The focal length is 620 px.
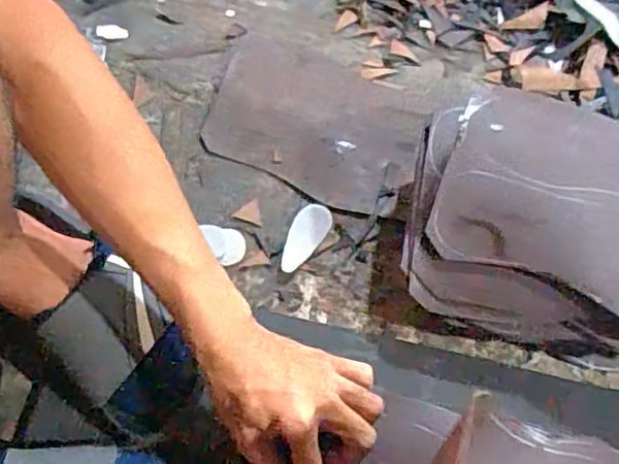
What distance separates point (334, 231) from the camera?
0.581 meters

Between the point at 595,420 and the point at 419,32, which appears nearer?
the point at 595,420

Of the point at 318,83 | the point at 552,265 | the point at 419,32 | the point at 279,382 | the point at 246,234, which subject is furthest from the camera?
the point at 419,32

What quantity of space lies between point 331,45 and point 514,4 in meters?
0.219

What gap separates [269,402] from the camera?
41.8 centimetres

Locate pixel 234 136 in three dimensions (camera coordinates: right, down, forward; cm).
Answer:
(-7.4, -9.5, 61.4)

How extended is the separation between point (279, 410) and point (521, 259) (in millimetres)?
224

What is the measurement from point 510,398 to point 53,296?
1.243ft

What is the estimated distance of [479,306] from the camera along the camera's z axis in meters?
0.497

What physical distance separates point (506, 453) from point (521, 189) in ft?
0.665

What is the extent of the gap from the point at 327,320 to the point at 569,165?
0.242 metres

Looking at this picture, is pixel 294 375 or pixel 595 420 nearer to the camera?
pixel 294 375

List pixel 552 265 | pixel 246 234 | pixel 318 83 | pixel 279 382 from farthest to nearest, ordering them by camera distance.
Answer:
pixel 318 83 > pixel 246 234 > pixel 552 265 > pixel 279 382

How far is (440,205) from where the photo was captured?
501 millimetres

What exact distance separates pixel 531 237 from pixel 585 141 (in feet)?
0.319

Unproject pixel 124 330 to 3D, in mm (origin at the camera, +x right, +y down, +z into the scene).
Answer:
(-149, 79, 494)

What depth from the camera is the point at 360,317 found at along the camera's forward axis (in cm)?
55.7

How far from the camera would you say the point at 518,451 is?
0.452 metres

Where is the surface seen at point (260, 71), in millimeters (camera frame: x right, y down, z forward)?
(-52, -169, 652)

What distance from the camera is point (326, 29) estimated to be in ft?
2.365

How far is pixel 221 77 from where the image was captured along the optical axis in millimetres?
640

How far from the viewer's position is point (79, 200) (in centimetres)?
39.6

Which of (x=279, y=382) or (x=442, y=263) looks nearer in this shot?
(x=279, y=382)
